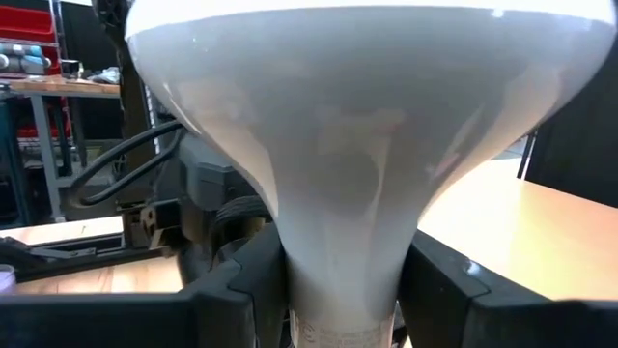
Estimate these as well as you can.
### Estimate the distance between the camera and pixel (410, 176).
1: 172 millimeters
2: 102 millimeters
3: 287 millimeters
4: 61 millimeters
4: 61 millimeters

### Depth reading at pixel (12, 276)?
1: 686 millimeters
2: 400 millimeters
2: 400 millimeters

### Estimate how far from the lens the lightbulb at pixel (337, 126) is.
1: 243 millimeters
2: 113 millimeters
3: 53 millimeters
3: 53 millimeters

### What's the distance between the lightbulb at pixel (337, 126) and pixel (279, 329)?
1: 109 millimeters
2: 58 millimeters
2: 58 millimeters

### How far off is pixel (294, 162) from whoever took this picture?
1: 291 millimeters
2: 102 millimeters
3: 60 millimeters
4: 172 millimeters
3: 60 millimeters

### Please compute the straight-line distance between pixel (294, 252) and pixel (437, 140).
1: 90 millimeters
2: 369 millimeters
3: 182 millimeters
4: 45 millimeters
4: 45 millimeters

### what is distance of pixel (279, 329) to the camera
1: 40 millimeters
2: 81 millimeters
2: 81 millimeters

